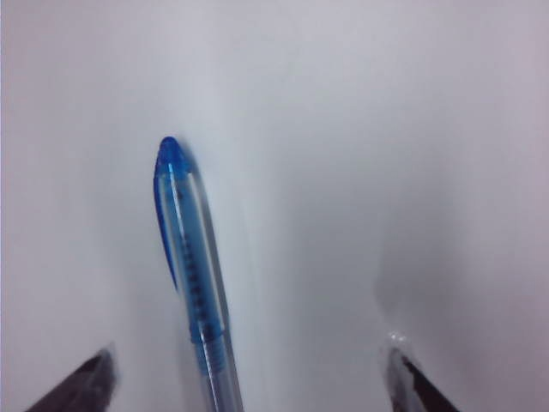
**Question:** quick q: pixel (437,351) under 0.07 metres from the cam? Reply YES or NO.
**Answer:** NO

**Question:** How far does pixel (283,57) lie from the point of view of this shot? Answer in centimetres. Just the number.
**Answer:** 12.9

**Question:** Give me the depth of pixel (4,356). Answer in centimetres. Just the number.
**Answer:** 16.9

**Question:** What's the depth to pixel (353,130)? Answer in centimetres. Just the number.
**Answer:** 12.7

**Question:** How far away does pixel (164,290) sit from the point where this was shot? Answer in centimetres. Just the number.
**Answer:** 14.8

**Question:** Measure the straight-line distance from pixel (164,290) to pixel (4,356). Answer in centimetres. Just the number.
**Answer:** 8.5

